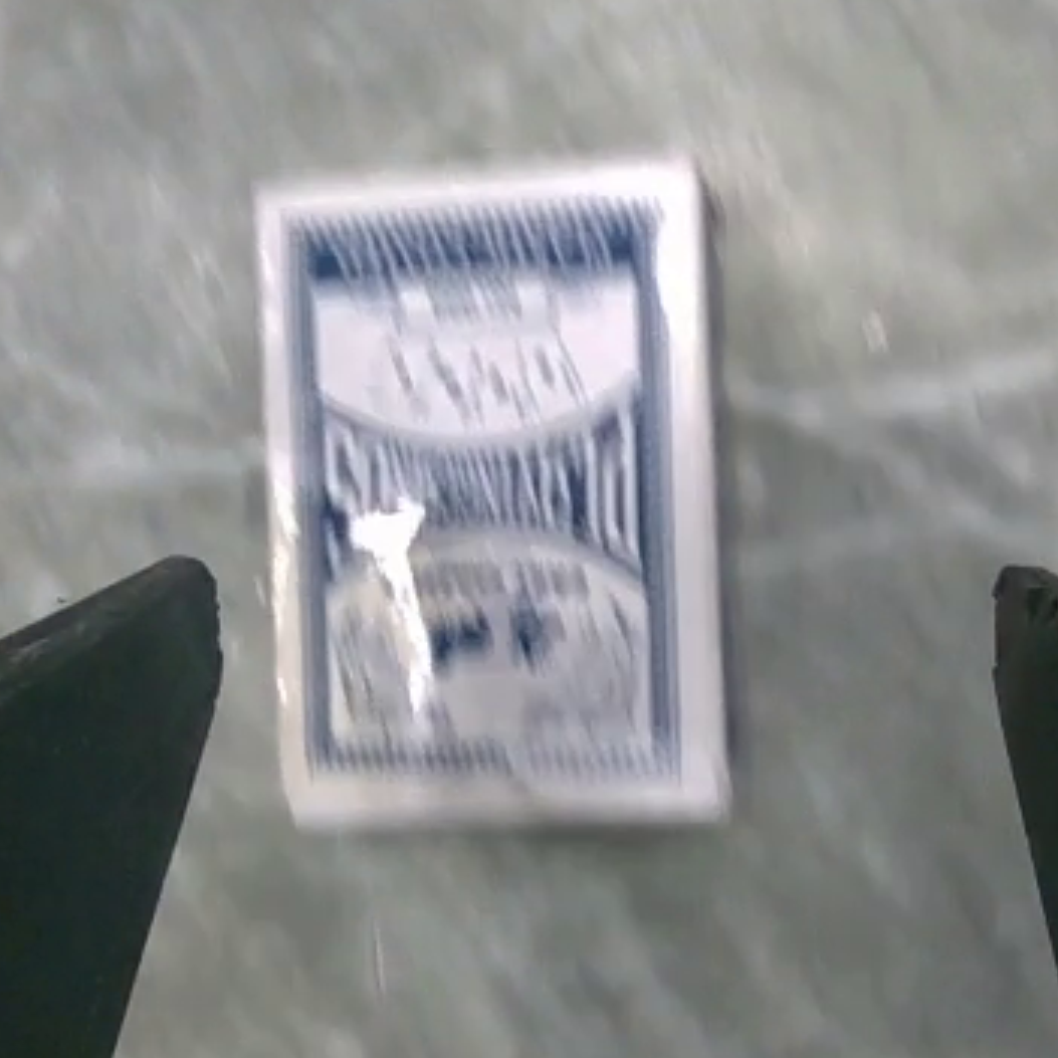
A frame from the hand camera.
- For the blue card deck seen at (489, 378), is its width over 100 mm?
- no
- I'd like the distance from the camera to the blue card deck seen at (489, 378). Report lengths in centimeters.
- Somewhere near 18.8 cm.
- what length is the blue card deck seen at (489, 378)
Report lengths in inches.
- Around 3.6 in, longest side.
